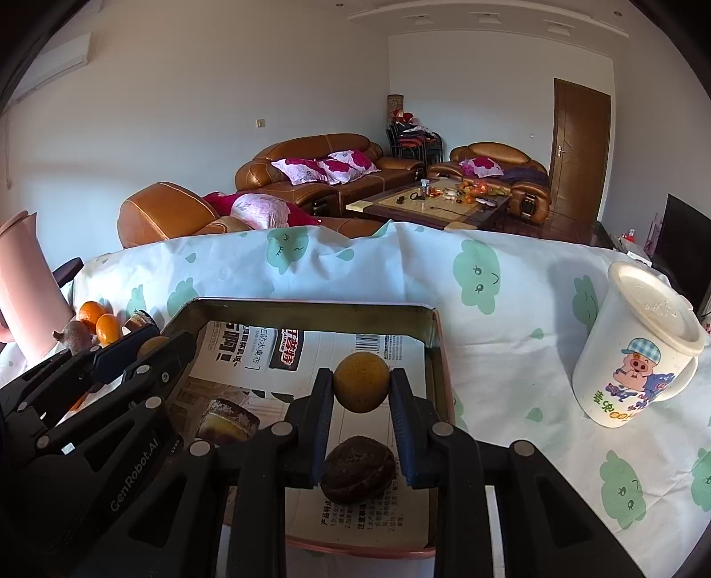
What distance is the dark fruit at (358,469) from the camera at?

About 10.8 centimeters

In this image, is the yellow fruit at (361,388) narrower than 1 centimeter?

No

